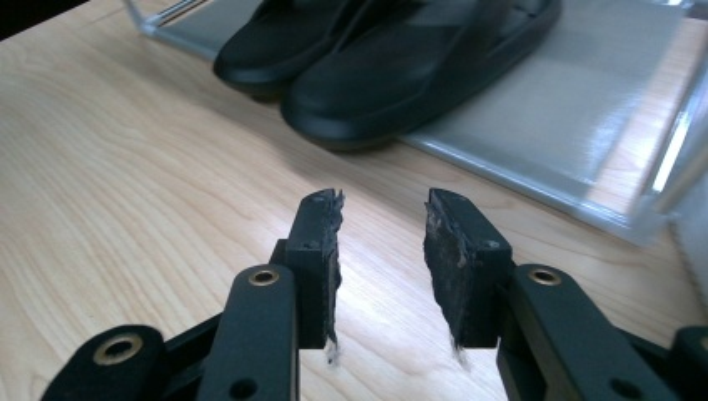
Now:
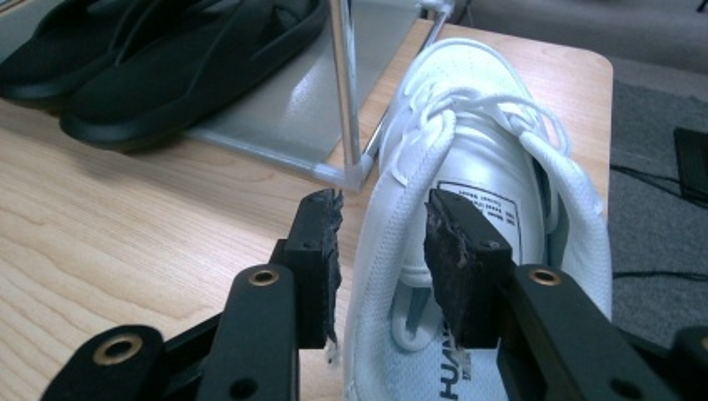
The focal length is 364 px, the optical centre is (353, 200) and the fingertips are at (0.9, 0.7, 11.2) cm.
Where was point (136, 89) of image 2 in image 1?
[359, 81]
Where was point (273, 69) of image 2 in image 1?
[502, 72]
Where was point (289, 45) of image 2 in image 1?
[522, 45]
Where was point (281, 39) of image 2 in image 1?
[515, 38]
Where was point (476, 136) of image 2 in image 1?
out of view
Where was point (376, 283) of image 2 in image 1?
out of view
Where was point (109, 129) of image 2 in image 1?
[332, 124]
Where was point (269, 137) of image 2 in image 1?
[506, 155]
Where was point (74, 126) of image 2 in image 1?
[297, 116]
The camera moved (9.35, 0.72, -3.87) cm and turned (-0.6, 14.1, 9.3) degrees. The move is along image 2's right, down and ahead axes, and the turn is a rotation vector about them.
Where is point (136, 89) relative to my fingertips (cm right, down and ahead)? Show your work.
Match in image 1: (359, 81)
Lens distortion: small
With the camera's turn undone = (359, 81) rotated by (0.6, -14.1, -9.3) degrees = (247, 81)
Parallax in x = 247 − 136 = 111 px
Pixels from centre = 247 − 353 = -106 px
Depth = (focal length × move right − pixels from centre × move ahead) / parallax = (364 × 9.35 − (-106) × (-3.87)) / 111 = (3403.4 − 410.22) / 111 = 2993.18 / 111 = 27.0 cm
Right of the camera ≈ -16.3 cm
Down from the camera ≈ -8.3 cm
From the fingertips = (right, down, depth) − fingertips = (-16.3, -8.3, 27.0) − (0.9, 0.7, 11.2) = (-17.2, -9.0, 15.8) cm
If I closed now, would that point be between the fingertips? no
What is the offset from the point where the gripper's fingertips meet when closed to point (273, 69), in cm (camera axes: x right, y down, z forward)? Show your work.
Match in image 1: (502, 72)
Lens distortion: small
With the camera's turn undone = (502, 72) rotated by (0.6, -14.1, -9.3) degrees = (385, 61)
Parallax in x = 385 − 273 = 112 px
Pixels from centre = 385 − 353 = 32 px
Depth = (focal length × move right − pixels from centre × move ahead) / parallax = (364 × 9.35 − 32 × (-3.87)) / 112 = (3403.4 − (-123.84)) / 112 = 3527.24 / 112 = 31.5 cm
Right of the camera = (x − centre x) × depth / focal length = (273 − 353) × 31.5 / 364 = -6.9 cm
Down from the camera = (y − centre y) × depth / focal length = (69 − 200) × 31.5 / 364 = -11.3 cm
From the fingertips = (right, down, depth) − fingertips = (-6.9, -11.3, 31.5) − (0.9, 0.7, 11.2) = (-7.8, -12.0, 20.3) cm
If I closed now, would that point be between the fingertips? no
